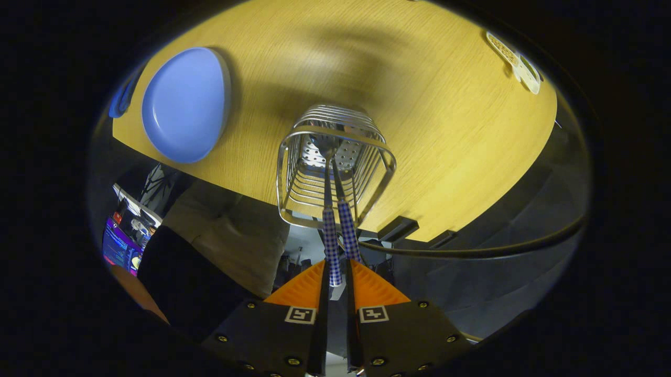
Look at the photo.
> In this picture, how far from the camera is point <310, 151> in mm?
Around 209mm
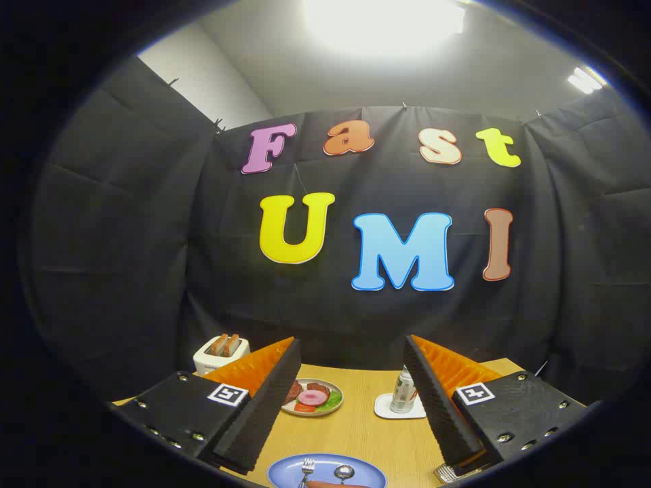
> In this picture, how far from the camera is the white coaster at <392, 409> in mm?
Around 397mm
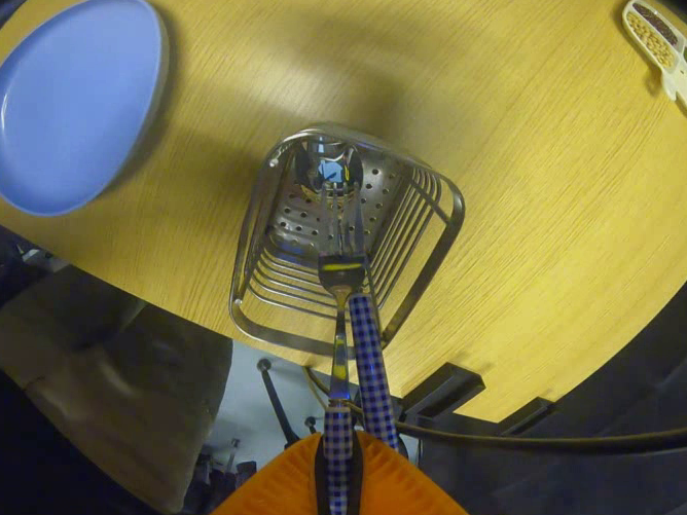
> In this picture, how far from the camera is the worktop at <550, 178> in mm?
Around 207mm
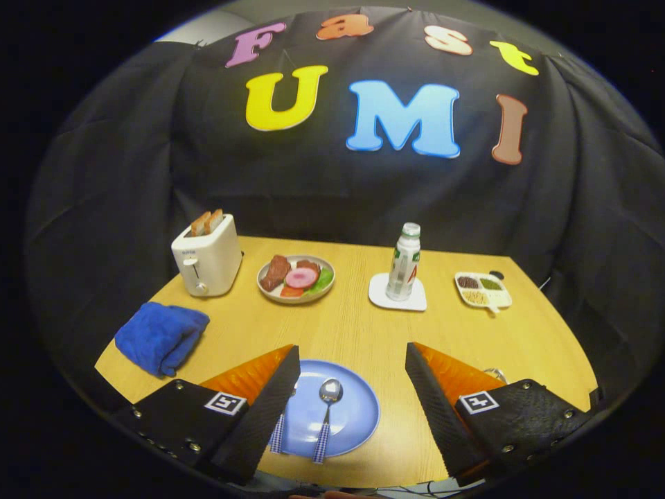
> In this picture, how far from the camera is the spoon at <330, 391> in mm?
Around 283mm
